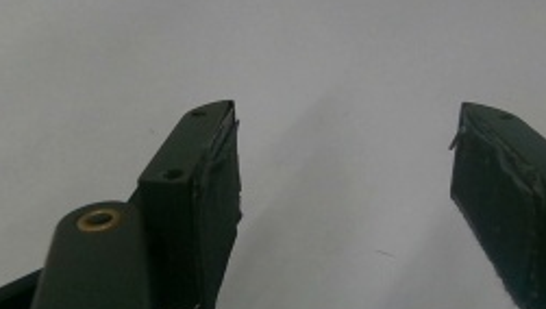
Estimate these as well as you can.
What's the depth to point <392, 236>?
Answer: ~0.148 m
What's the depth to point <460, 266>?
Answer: ~0.145 m
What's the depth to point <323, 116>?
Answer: ~0.162 m
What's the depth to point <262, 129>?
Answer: ~0.159 m
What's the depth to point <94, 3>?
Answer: ~0.174 m
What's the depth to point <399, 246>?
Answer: ~0.147 m
